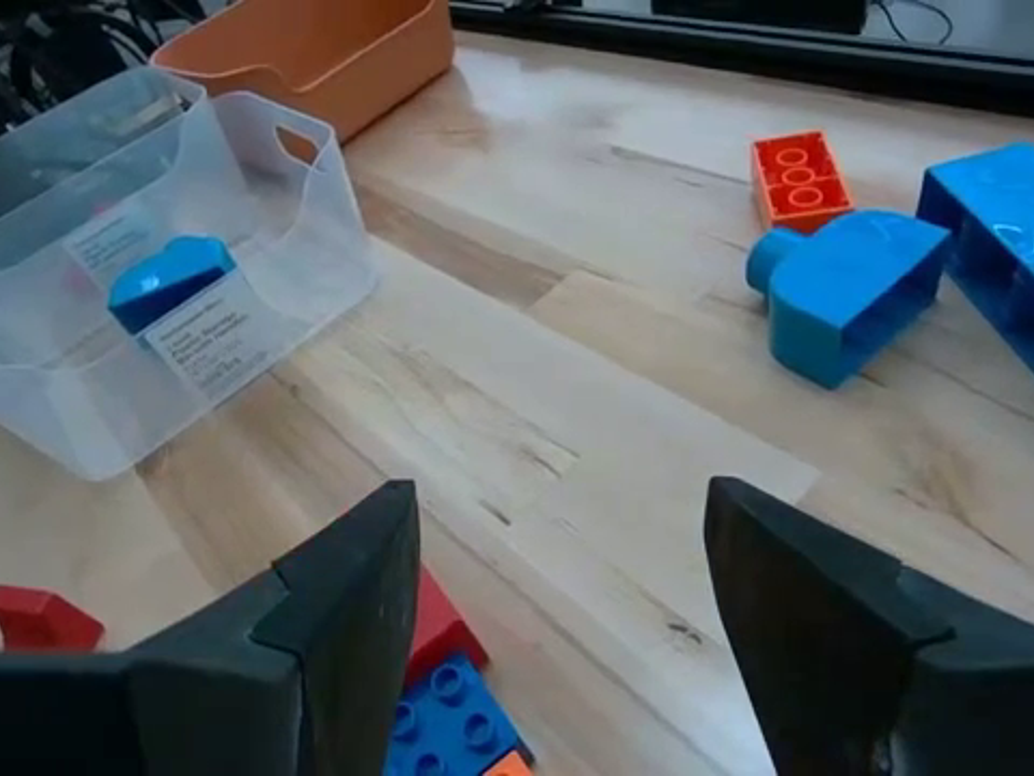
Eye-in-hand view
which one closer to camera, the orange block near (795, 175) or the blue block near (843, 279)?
blue block
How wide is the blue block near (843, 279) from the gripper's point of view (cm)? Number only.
4.7
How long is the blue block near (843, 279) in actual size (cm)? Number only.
6.7
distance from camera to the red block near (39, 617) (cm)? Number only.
24.2
